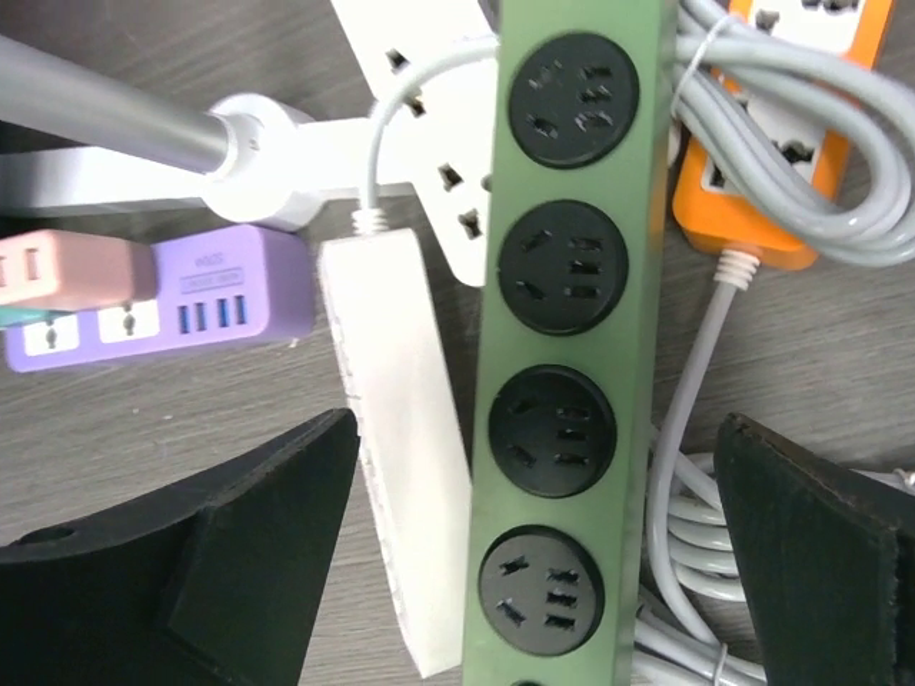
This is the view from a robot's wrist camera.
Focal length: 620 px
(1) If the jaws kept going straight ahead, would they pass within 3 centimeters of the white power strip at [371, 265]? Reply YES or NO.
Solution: NO
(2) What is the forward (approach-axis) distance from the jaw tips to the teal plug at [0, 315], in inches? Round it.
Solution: 4 inches
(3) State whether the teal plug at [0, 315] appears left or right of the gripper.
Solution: Left
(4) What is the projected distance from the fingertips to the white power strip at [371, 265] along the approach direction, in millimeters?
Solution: 76 millimeters
